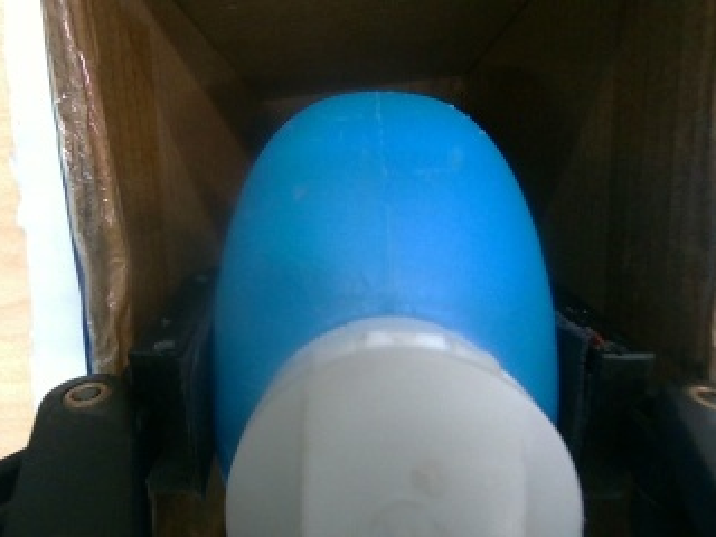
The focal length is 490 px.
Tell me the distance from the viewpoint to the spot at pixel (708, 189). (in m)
~0.076 m
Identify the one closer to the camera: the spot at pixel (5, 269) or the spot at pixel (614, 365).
the spot at pixel (614, 365)
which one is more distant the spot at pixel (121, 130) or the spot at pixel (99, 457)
the spot at pixel (121, 130)
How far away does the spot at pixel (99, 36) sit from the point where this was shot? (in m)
~0.074 m
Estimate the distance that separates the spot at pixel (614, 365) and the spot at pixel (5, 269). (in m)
~0.295 m
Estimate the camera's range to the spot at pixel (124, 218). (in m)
~0.078 m
